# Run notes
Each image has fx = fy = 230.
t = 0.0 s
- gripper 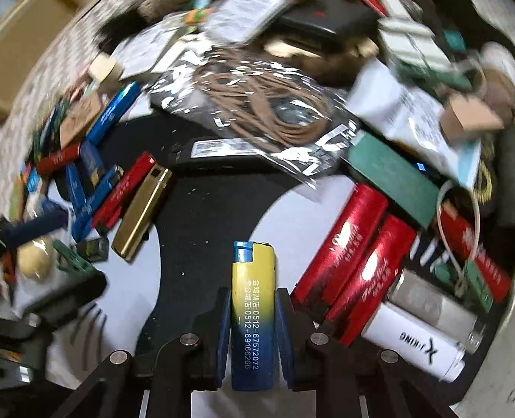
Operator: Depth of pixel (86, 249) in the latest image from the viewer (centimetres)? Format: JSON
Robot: {"value_cm": 14.5}
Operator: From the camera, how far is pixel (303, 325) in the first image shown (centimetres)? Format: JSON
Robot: {"value_cm": 8.3}
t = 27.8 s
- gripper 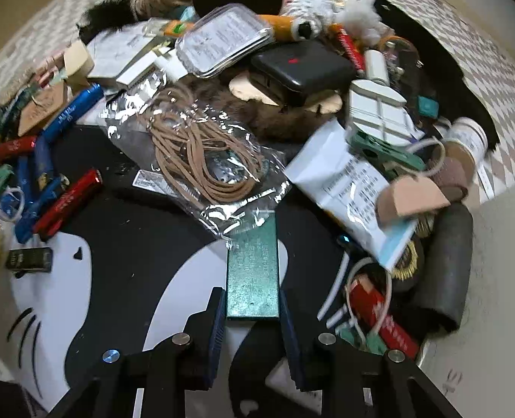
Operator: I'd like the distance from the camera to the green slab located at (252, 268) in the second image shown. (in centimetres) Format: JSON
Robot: {"value_cm": 12.4}
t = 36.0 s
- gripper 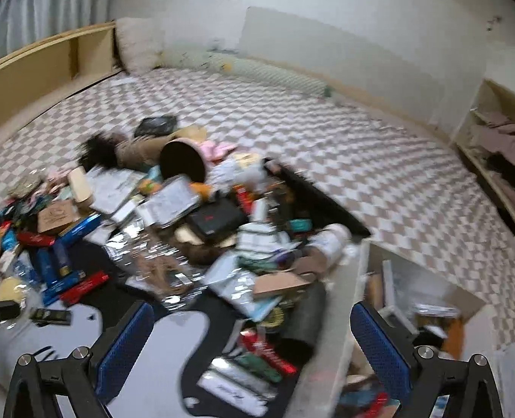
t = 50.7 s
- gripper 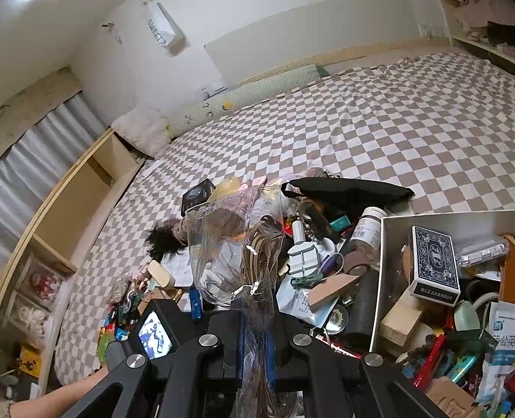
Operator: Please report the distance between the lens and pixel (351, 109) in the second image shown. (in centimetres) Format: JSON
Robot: {"value_cm": 14.6}
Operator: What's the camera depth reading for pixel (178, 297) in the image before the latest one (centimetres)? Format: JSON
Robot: {"value_cm": 25.6}
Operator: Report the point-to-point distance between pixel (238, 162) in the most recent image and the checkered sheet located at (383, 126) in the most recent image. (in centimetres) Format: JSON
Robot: {"value_cm": 43.8}
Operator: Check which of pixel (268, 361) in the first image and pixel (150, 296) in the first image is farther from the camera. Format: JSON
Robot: {"value": "pixel (150, 296) in the first image"}
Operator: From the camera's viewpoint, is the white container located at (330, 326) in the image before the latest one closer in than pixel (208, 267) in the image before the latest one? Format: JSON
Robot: {"value": true}
